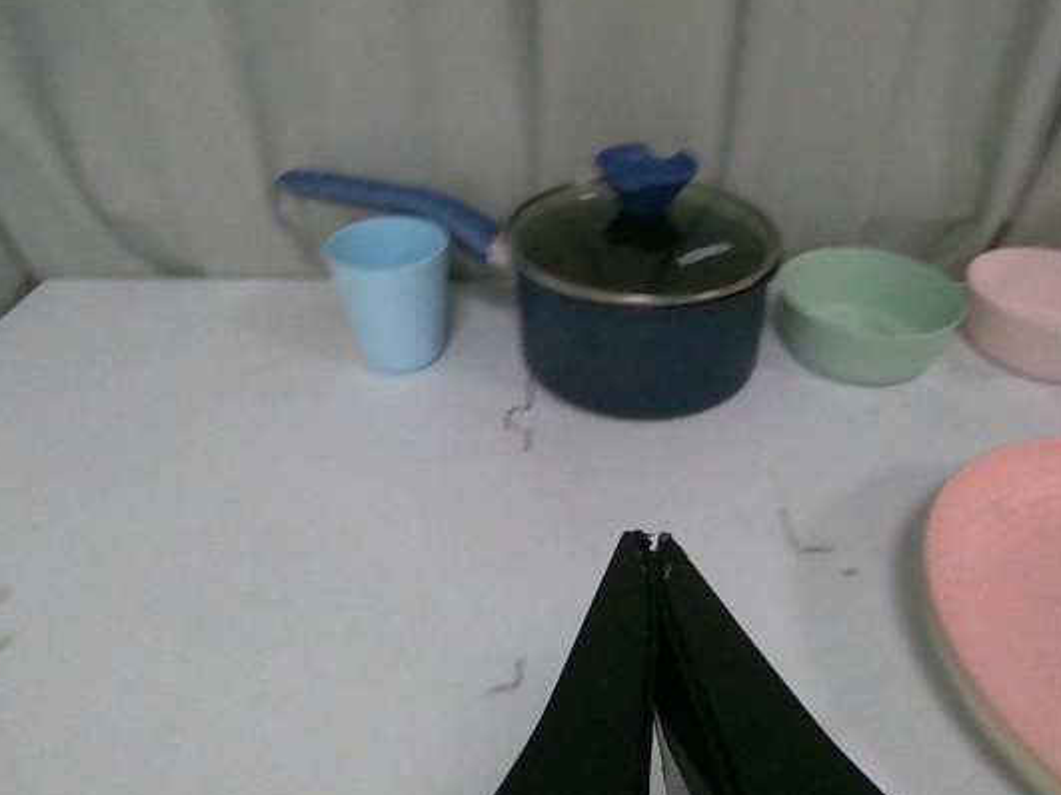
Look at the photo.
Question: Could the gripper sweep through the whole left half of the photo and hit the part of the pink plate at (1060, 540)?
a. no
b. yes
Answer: a

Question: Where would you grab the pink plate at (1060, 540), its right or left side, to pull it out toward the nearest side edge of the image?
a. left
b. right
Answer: b

